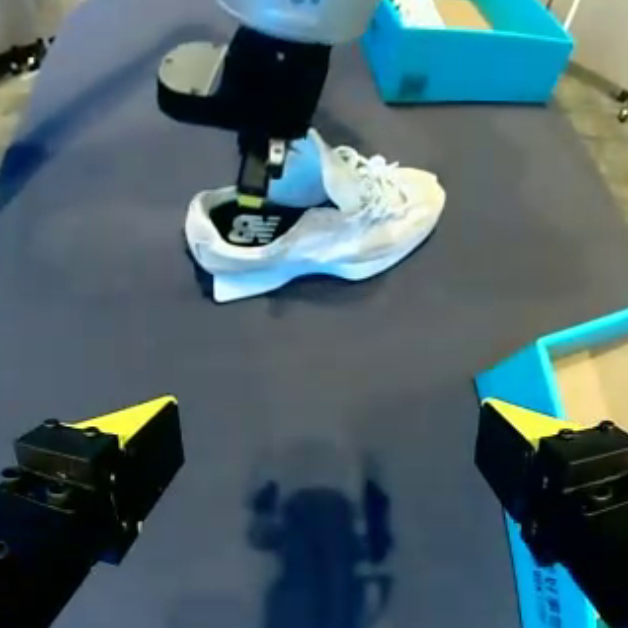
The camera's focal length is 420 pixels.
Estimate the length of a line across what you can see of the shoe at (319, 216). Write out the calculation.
True size ≈ 23.9 cm
Opposite edges: (213, 276), (406, 168)
Size in pixels = √((406 − 213)² + (276 − 168)²) = 221 px
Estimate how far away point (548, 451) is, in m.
0.081
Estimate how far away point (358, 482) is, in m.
0.363
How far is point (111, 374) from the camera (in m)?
0.397
